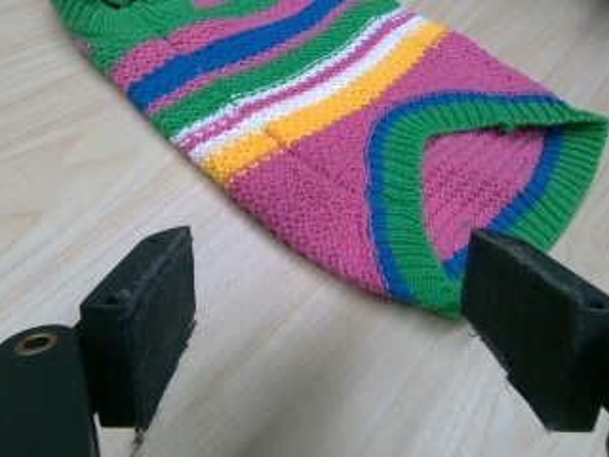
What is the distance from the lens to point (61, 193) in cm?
14.9

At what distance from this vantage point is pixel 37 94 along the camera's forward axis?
17.1cm

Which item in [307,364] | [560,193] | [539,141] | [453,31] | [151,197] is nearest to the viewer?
[307,364]

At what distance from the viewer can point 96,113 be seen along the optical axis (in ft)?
0.562

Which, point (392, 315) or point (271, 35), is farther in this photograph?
point (271, 35)

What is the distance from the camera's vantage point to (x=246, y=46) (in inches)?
7.69

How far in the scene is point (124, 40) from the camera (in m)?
0.179

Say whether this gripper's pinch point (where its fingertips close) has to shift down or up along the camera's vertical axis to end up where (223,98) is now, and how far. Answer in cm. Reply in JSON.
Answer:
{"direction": "up", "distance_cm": 6.3}

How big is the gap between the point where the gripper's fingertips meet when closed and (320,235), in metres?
0.036

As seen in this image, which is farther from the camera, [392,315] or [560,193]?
[560,193]

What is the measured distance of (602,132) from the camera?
19.5 centimetres

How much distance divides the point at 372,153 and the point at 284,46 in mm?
76

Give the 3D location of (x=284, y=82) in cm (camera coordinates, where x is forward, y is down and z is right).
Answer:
(19.0, -6.7, -0.9)

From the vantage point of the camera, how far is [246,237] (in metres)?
0.153

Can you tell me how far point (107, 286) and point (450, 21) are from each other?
26.1cm

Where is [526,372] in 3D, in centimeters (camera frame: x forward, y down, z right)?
(8.0, 2.8, 4.2)

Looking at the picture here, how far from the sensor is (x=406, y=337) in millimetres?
143

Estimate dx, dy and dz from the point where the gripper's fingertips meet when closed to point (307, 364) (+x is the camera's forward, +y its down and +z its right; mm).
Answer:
(19, 36, -6)

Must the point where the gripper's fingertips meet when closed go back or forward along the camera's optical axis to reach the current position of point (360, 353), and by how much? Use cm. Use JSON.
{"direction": "forward", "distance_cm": 2.4}

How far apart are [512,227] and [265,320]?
10.8 cm

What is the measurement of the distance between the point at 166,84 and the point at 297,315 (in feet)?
0.368

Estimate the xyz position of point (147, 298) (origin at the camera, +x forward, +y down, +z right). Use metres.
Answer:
(0.070, 0.012, -0.027)

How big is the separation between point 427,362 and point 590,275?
86 millimetres

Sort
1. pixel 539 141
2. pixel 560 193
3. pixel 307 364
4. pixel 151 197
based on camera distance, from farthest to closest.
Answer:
1. pixel 539 141
2. pixel 560 193
3. pixel 151 197
4. pixel 307 364

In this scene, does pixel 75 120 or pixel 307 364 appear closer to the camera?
pixel 307 364

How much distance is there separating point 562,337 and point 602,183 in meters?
0.169

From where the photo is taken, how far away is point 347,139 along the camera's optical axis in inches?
6.90
